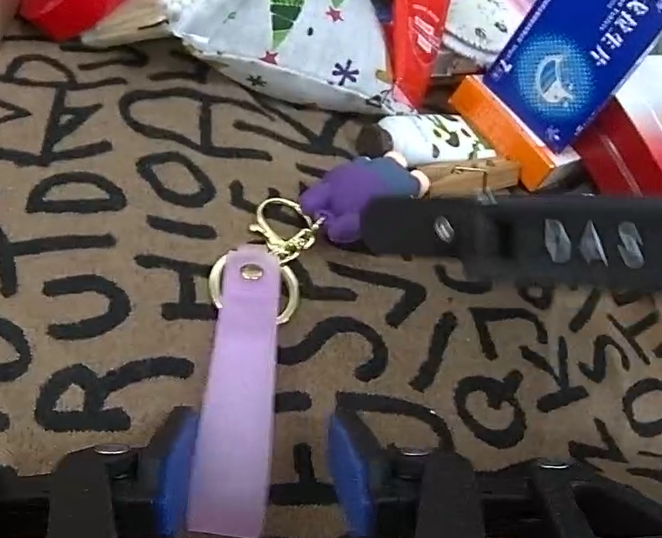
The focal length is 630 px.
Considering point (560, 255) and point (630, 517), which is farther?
point (560, 255)

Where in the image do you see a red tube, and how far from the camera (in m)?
(419, 14), 0.300 m

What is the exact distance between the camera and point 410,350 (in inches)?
8.46

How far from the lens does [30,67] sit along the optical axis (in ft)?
0.800

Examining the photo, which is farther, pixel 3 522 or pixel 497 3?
pixel 497 3

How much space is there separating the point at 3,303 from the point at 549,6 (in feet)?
0.873

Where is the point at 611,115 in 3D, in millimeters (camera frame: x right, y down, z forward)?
(146, -78, 295)

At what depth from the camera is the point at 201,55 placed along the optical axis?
25.3 centimetres

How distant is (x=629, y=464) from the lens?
0.695ft

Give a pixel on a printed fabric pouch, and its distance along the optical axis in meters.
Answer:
(285,39), 0.263 meters

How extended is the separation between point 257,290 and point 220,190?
0.056 meters

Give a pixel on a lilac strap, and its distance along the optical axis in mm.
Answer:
(234, 401), 163 mm

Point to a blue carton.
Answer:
(591, 31)

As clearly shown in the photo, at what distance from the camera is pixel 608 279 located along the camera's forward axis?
130mm

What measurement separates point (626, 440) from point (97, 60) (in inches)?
11.00

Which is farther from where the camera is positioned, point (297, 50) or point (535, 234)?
point (297, 50)

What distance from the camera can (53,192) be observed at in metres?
0.202

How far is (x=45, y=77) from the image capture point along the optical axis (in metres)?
0.243

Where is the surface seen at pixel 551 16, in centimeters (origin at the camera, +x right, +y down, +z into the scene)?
(10.9, -12.1, 27.3)

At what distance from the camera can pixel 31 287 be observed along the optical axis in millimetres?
174

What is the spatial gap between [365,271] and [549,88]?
14.4 cm
